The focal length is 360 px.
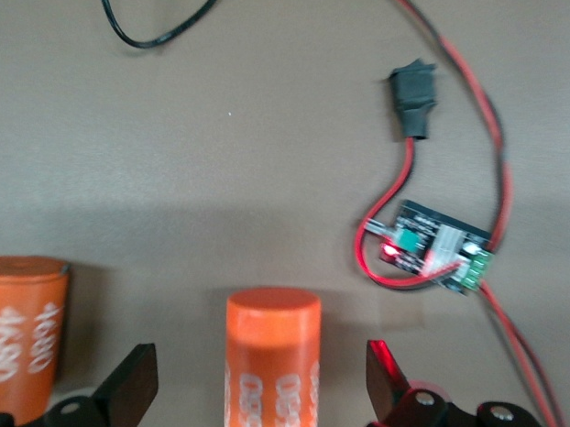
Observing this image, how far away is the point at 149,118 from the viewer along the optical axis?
0.201 meters

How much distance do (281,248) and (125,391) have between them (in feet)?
0.334

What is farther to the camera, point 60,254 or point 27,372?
point 60,254

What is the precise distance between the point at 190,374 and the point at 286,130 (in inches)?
5.84

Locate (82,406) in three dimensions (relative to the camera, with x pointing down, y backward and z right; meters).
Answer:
(0.057, -0.103, -0.059)

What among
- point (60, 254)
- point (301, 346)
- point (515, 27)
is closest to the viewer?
point (301, 346)

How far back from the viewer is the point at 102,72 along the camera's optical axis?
0.203 meters

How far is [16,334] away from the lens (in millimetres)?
173

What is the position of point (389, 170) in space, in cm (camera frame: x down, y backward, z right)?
(-2.3, -19.1, 5.6)

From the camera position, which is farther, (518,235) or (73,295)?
(73,295)

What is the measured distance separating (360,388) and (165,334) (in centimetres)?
11.4

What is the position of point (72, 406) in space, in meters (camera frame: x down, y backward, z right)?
(0.056, -0.102, -0.062)

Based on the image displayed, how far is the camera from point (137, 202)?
0.202 metres

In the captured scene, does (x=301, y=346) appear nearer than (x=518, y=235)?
Yes

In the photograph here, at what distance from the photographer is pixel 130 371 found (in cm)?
12.5

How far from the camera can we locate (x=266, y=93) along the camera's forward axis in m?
0.196

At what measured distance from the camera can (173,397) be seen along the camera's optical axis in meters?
0.203

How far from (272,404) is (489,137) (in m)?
0.172

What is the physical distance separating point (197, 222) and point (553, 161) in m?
0.194

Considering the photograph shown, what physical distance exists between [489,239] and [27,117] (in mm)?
269

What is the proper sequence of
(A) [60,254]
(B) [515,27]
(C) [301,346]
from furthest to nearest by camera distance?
(A) [60,254]
(B) [515,27]
(C) [301,346]

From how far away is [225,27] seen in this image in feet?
0.648

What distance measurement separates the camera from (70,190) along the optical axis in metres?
0.205
